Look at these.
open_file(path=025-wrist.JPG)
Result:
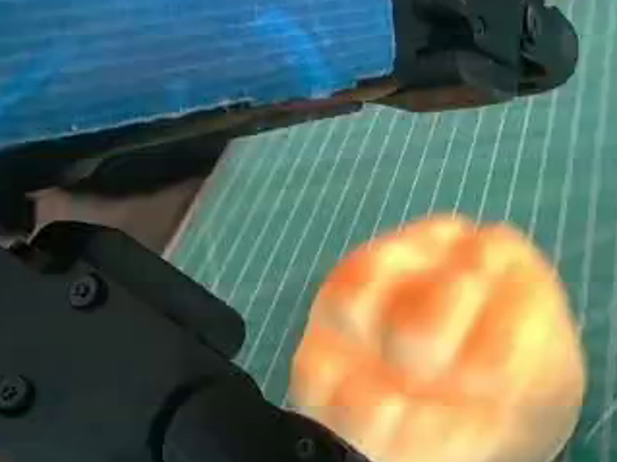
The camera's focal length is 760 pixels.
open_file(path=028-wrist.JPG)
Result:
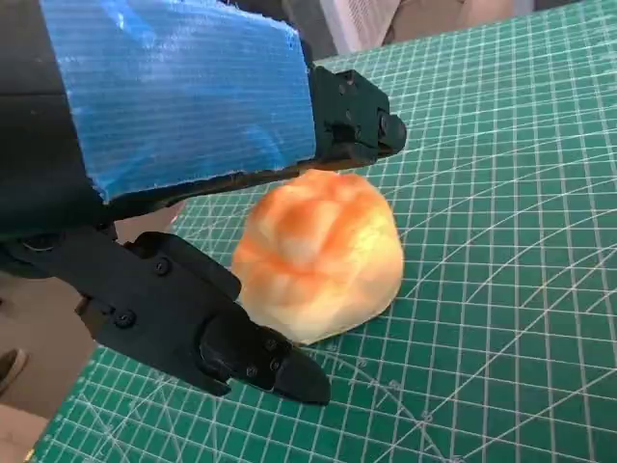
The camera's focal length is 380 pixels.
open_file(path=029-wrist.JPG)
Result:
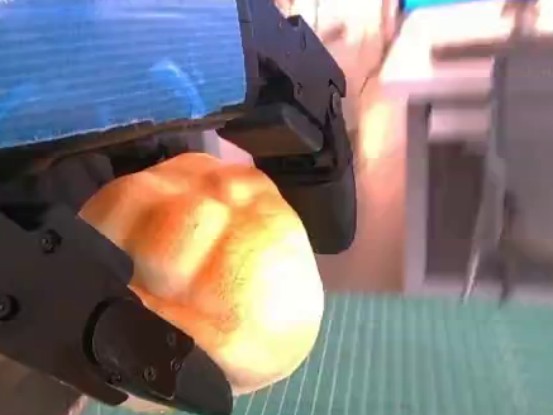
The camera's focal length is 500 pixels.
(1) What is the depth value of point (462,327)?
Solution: Estimated at 36.4 cm.
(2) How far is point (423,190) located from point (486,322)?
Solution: approx 107.3 cm
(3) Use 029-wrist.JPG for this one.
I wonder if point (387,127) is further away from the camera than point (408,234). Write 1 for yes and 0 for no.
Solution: 1
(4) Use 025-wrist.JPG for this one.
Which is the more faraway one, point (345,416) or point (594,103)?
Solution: It would be point (594,103).
